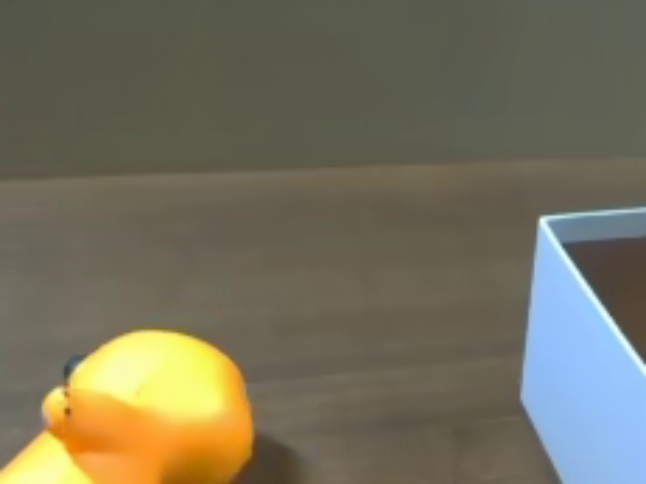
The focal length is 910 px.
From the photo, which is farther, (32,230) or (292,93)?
(292,93)

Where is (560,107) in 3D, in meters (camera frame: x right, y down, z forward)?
(0.168, -0.094, 0.626)

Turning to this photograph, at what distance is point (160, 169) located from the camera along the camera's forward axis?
0.633m

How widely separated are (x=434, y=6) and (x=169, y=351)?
343 mm

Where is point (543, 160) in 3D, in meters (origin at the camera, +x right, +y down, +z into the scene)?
(0.158, -0.058, 0.637)

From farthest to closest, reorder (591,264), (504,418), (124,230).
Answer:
(124,230) > (504,418) > (591,264)

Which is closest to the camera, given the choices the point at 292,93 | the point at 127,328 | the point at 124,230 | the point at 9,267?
the point at 127,328

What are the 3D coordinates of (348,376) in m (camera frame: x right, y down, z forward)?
(0.013, 0.062, 0.420)

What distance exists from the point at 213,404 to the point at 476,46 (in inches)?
14.24

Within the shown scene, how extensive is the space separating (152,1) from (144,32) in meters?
0.020

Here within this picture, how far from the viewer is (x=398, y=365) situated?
426mm

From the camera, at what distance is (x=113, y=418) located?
287 millimetres

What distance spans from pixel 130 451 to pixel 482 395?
173 mm

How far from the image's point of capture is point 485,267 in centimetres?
50.5

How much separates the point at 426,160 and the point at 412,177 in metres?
0.029

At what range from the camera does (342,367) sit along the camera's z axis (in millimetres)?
425

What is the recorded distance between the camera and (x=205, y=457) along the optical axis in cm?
32.7

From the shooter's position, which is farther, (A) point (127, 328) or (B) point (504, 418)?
(A) point (127, 328)

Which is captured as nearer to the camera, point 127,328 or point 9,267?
point 127,328

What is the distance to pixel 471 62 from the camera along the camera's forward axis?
608mm

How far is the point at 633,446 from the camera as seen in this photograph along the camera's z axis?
0.901ft

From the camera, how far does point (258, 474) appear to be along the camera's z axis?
1.192 ft

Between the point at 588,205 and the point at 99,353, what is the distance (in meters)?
0.350
